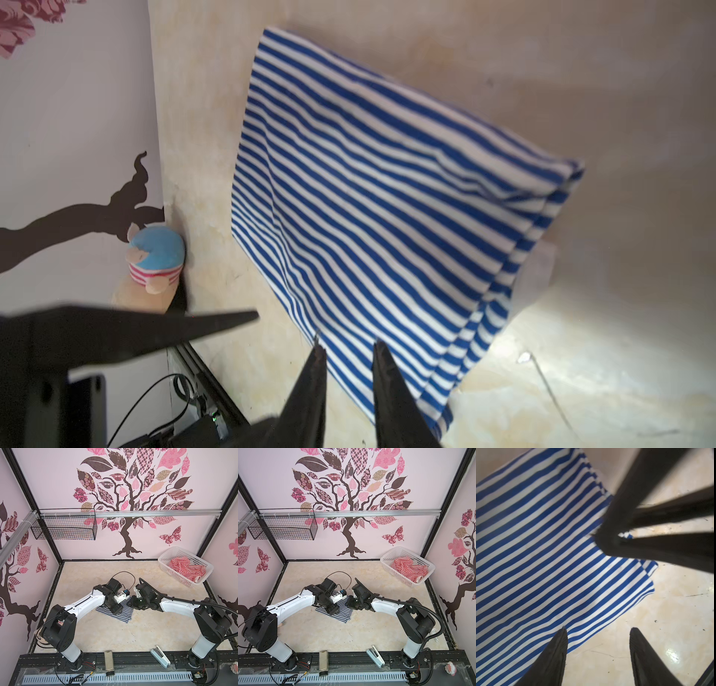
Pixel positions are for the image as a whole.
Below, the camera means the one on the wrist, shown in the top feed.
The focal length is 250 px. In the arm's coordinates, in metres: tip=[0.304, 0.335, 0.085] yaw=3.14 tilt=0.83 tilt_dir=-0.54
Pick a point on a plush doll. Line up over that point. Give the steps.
Plush doll: at (157, 258)
Where the gripper would land: (416, 306)
Error right in the picture ≈ -0.397 m
Error up in the picture ≈ -0.033 m (measured parallel to the ground, though from here the point appears above the landing spot)
Picture right, in the arm's axes = (cos(yaw), sin(yaw)) = (cos(3.14), sin(3.14)) = (-1.000, 0.002)
Picture up, in the arm's axes = (-sin(yaw), cos(yaw)) = (-0.002, -1.000)
Move = error right * picture right + error up * picture up = -0.397 * (-1.000, 0.002) + (-0.033) * (-0.002, -1.000) = (0.397, 0.032) m
New position = tip + move = (0.304, 0.335) + (0.397, 0.032) = (0.701, 0.367) m
Distance to move = sqrt(0.397^2 + 0.032^2) = 0.398 m
Already lined up (within 0.02 m)? 0.398 >= 0.02, so no
